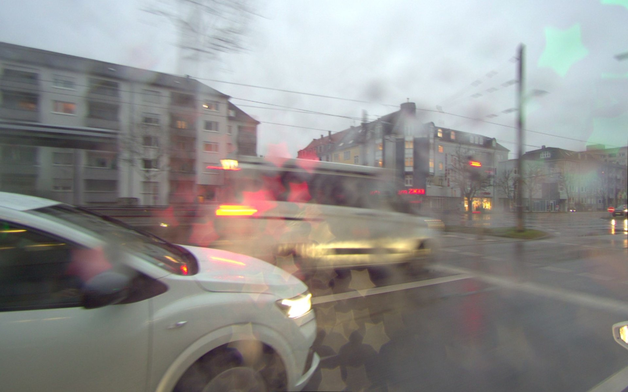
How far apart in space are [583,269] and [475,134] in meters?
72.2

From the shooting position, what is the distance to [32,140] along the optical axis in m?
7.12

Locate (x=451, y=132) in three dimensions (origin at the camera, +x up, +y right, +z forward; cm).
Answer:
(1308, 2796, 6656)

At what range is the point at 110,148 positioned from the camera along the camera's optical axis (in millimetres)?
8047

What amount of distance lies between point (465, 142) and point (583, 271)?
222ft

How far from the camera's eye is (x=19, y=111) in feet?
105

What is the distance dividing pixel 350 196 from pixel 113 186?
40.5 meters

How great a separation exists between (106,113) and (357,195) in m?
41.3

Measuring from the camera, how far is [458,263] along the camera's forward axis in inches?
289

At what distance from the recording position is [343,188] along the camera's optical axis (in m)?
5.52

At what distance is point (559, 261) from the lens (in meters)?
8.26

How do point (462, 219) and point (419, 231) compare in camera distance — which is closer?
point (419, 231)

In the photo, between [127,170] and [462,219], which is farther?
[127,170]

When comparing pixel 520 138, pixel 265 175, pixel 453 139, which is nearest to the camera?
pixel 265 175

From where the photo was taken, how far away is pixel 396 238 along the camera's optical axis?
6.15m

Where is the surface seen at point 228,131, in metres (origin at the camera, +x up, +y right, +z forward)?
(10.08, -13.64, 50.20)

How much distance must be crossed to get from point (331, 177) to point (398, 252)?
1973 millimetres

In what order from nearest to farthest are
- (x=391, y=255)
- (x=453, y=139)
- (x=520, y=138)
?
(x=391, y=255)
(x=520, y=138)
(x=453, y=139)

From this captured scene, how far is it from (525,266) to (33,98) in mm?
45360

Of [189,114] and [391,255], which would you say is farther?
[189,114]

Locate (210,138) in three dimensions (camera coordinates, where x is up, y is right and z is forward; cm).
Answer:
(746, -1378, 4205)

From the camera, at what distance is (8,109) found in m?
31.6

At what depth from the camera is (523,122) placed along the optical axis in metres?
14.7
